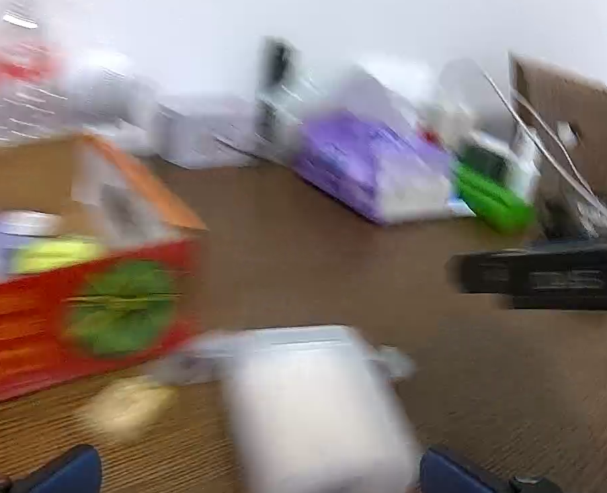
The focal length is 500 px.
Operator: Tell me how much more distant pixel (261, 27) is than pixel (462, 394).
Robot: 32.8 cm
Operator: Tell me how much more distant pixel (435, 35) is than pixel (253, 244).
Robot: 35.3 cm
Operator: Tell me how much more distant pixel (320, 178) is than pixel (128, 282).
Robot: 27.6 cm
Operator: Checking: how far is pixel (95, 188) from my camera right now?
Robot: 38.0 cm
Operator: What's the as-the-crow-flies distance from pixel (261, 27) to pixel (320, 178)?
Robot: 24.0 cm
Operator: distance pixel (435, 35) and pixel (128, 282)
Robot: 69.6 cm
